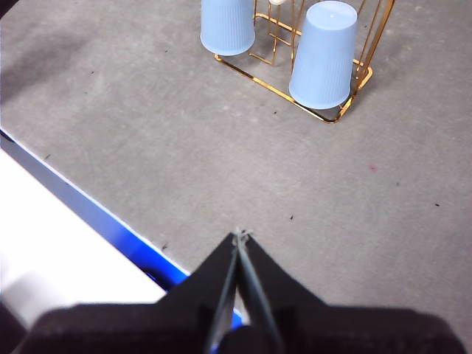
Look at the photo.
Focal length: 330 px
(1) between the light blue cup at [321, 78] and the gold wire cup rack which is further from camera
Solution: The gold wire cup rack is the farther one.
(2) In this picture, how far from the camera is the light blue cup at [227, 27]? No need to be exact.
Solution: The camera is 43 cm from the light blue cup at [227, 27].
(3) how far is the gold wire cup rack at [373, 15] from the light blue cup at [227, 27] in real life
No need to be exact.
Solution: Just about 30 cm.
